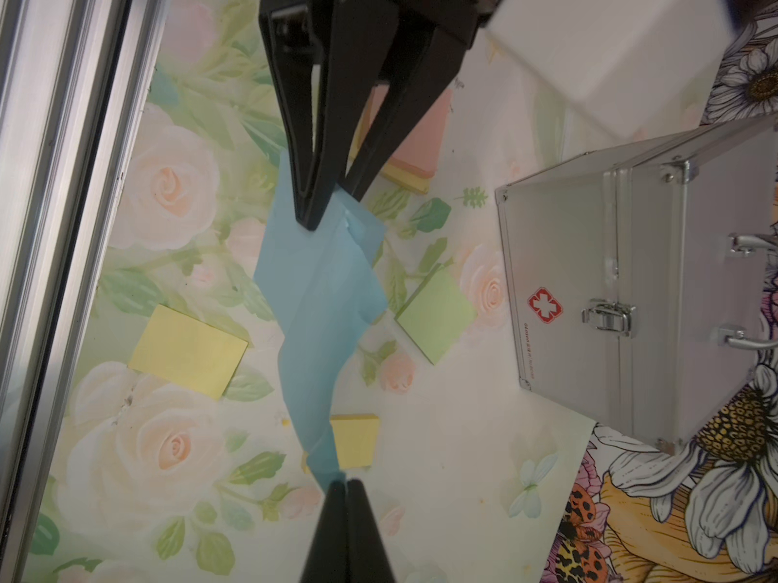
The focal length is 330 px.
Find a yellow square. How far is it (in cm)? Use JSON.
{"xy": [185, 351], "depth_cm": 27.0}
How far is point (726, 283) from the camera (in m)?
0.289
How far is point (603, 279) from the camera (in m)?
0.306
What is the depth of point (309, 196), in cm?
14.6
